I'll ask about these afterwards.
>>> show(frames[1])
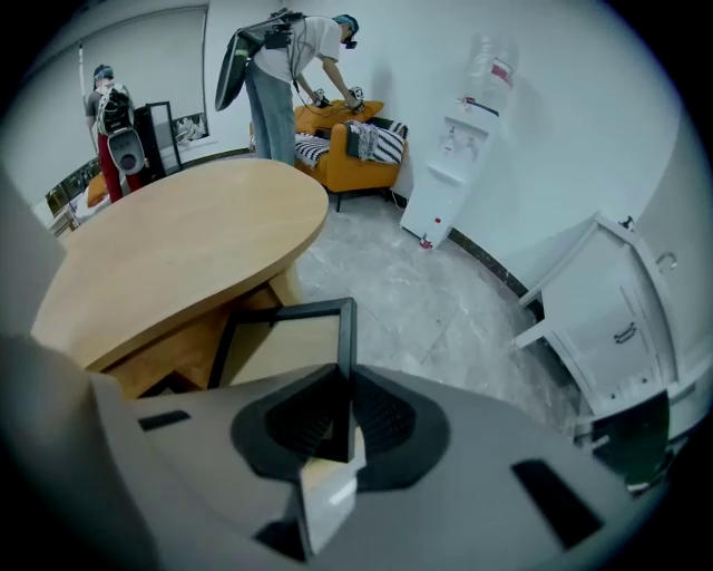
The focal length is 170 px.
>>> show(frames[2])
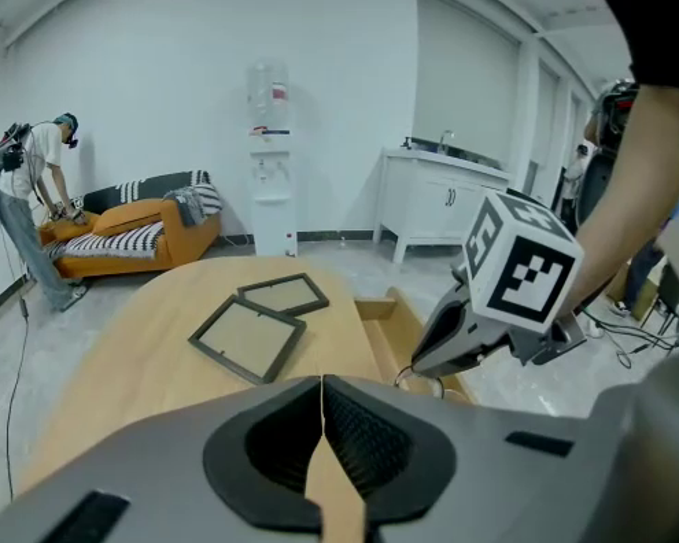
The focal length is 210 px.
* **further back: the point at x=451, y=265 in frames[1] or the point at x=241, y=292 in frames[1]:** point at x=451, y=265 in frames[1]
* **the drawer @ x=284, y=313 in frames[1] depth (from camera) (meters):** 0.144
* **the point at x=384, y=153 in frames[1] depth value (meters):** 0.909
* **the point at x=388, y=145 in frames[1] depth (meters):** 0.888
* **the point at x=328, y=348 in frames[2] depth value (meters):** 0.297
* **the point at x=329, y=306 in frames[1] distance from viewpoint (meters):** 0.136
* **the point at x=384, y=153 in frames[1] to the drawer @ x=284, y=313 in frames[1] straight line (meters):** 1.197
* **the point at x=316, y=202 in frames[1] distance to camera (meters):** 0.228
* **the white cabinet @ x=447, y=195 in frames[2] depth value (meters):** 1.358
